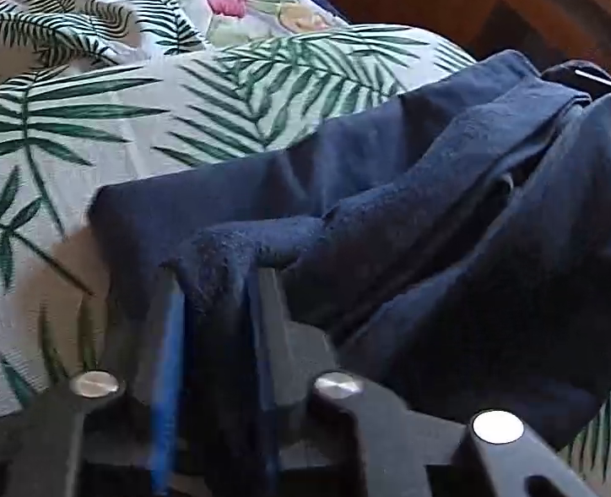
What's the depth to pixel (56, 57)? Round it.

The distance from the camera to pixel (56, 57) comes out to 42cm.

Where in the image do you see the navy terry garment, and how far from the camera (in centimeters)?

(442, 199), 14cm

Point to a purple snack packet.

I can't tell, because I don't see any purple snack packet.

